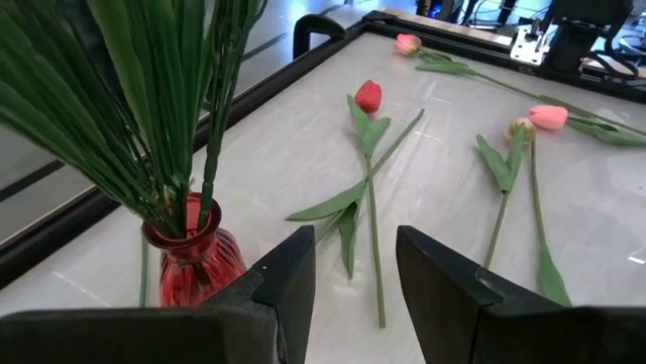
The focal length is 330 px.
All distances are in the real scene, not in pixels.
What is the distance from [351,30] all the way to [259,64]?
1.812m

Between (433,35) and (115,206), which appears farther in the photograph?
(433,35)

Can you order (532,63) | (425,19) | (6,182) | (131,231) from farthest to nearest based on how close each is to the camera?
(6,182)
(425,19)
(532,63)
(131,231)

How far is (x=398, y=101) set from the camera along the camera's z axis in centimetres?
46.8

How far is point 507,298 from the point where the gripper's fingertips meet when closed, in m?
0.055

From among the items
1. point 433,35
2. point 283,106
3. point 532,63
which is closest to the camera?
point 283,106

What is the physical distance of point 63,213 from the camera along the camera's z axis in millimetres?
263

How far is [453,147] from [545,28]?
363mm

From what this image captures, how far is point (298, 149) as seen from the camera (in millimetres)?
375

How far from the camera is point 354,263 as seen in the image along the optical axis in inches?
10.69

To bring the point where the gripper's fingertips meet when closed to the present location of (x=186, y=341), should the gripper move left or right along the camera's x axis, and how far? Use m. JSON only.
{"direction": "left", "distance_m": 0.025}

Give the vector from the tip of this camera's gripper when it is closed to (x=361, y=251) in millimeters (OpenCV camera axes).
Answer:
(20, 37, 171)

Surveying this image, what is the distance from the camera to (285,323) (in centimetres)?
6.2

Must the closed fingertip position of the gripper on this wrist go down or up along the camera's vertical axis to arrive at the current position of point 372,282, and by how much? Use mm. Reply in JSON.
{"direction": "down", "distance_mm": 58}

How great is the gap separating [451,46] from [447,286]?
0.638m

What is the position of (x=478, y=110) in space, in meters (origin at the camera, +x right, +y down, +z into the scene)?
(0.217, -0.106, 0.464)

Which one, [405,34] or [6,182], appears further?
[6,182]

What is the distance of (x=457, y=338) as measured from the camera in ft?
0.220

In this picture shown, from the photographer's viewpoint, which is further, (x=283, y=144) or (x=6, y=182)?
(x=6, y=182)

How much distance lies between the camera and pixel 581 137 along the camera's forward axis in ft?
1.430

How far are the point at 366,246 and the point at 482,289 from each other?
0.735 ft

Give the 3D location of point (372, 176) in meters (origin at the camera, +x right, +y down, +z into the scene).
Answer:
(0.050, -0.009, 0.349)

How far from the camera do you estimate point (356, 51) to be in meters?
0.583

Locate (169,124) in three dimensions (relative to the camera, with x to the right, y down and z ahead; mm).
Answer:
(-55, -21, 113)

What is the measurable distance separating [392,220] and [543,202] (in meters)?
0.170

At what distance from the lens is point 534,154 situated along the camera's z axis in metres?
0.397

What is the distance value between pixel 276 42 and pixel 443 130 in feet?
7.935
